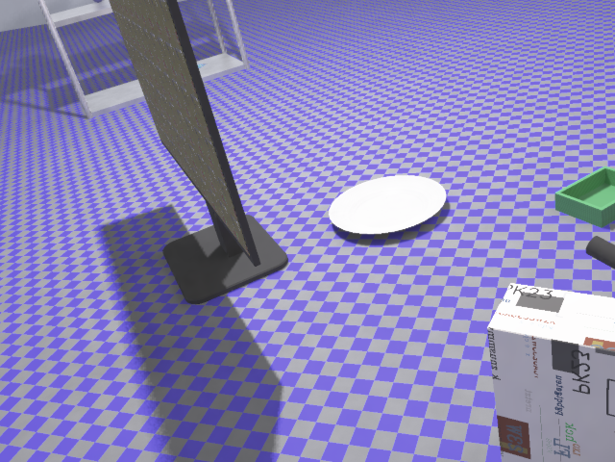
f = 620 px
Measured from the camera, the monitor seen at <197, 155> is 31.9in away.
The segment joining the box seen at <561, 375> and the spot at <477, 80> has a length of 46.4in.
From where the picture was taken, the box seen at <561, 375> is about 18.5in away.
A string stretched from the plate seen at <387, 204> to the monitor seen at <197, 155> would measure 14.8in.
